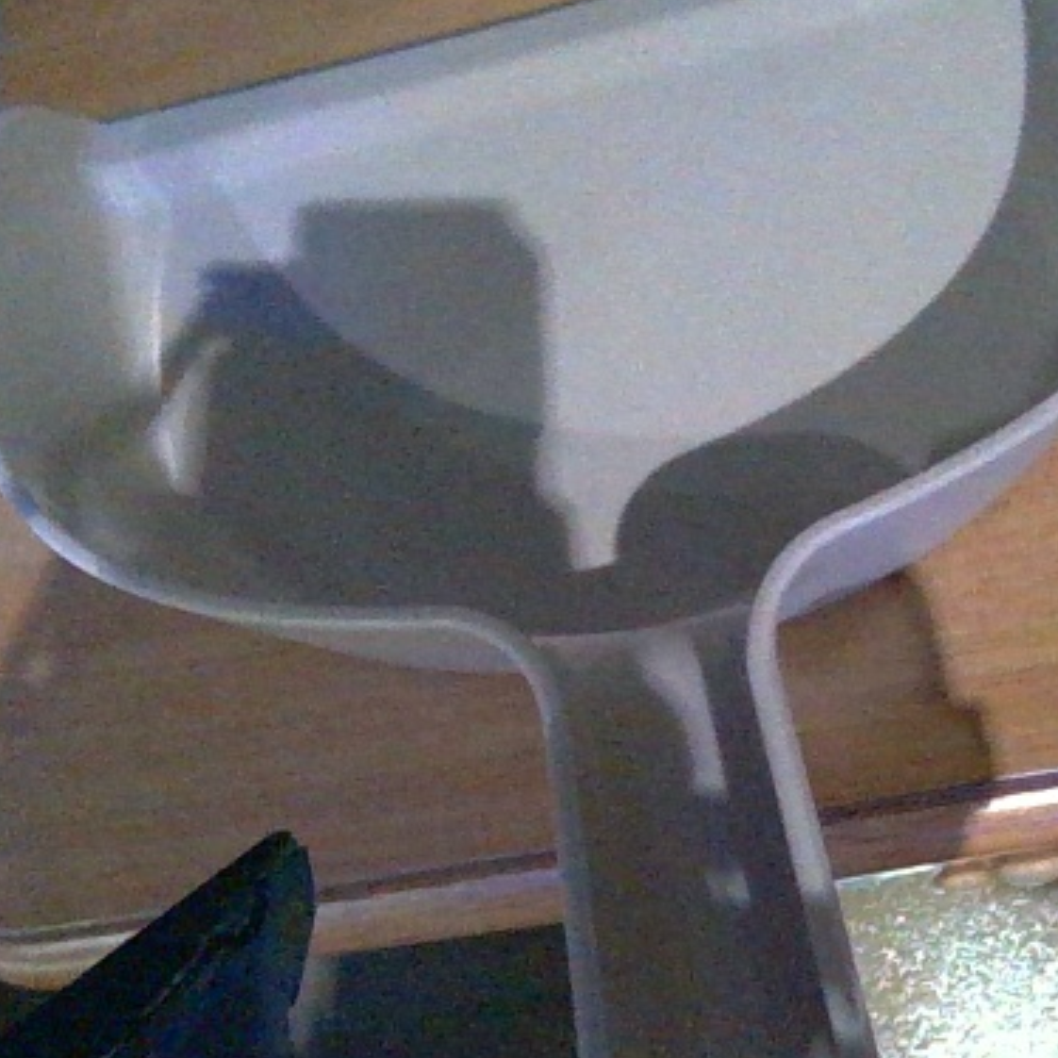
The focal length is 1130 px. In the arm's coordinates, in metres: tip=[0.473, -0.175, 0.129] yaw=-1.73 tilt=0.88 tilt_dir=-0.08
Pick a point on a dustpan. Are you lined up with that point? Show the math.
Dustpan: pixel (603, 267)
Going straight down, the gripper lands at: (751, 920)
Offset right in the image ≈ -0.028 m
Offset up in the image ≈ 0.138 m
Image right, in the arm's axes = (cos(yaw), sin(yaw)) = (cos(-1.73), sin(-1.73)) = (-0.159, -0.987)
Image up, in the arm's axes = (-sin(yaw), cos(yaw)) = (0.987, -0.159)
Move = offset right × image right + offset up × image up = -0.028 × (-0.159, -0.987) + 0.138 × (0.987, -0.159) = (0.141, 0.006) m
New position = tip + move = (0.473, -0.175) + (0.141, 0.006) = (0.614, -0.169) m
Distance to move = √(0.141² + 0.006²) = 0.141 m
Lined up (within 0.02 m)? 0.141 ≥ 0.02, so no
